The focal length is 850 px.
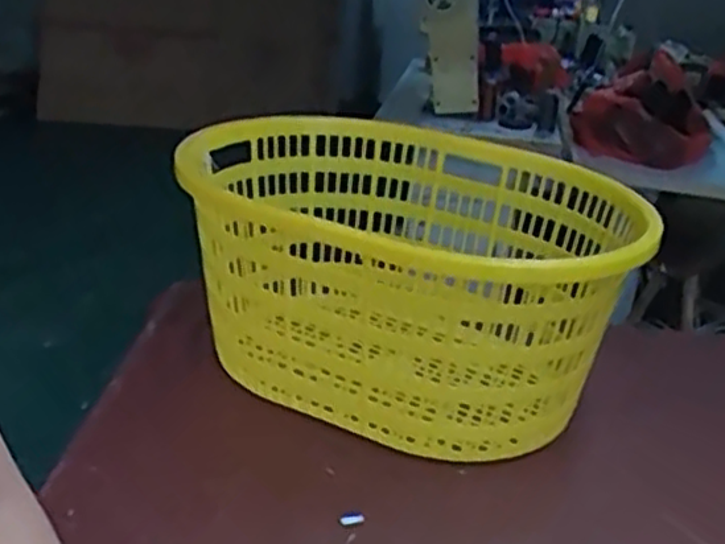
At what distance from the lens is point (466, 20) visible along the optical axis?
257.6 cm

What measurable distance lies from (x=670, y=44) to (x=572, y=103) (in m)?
0.308

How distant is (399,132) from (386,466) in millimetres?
510

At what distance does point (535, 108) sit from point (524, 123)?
5.1cm

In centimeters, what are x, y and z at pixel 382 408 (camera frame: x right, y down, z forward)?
(2.4, 16.6, 103.1)

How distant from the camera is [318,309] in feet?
3.238

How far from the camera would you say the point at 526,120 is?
2.307m

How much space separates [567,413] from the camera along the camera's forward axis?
1082mm

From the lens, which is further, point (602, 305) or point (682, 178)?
point (682, 178)

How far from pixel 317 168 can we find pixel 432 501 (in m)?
0.612

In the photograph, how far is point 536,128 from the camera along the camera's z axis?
2240 millimetres

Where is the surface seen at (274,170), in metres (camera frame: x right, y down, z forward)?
(-0.139, -0.159, 1.347)

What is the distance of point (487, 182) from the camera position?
1303 millimetres

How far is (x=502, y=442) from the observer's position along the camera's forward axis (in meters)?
1.032

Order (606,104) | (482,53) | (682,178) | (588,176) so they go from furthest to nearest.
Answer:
(482,53)
(606,104)
(682,178)
(588,176)

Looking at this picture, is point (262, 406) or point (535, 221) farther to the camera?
point (535, 221)

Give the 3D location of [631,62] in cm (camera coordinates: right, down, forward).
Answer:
(88.0, -68.5, 273.9)

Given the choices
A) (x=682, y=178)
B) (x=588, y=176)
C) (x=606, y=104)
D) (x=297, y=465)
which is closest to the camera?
(x=297, y=465)

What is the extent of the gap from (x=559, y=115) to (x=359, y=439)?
4.748ft

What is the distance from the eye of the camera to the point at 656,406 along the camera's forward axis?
121.9 cm

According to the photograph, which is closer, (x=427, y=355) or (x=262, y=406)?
(x=427, y=355)

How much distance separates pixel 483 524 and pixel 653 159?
48.04 inches

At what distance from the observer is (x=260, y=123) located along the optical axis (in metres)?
1.191
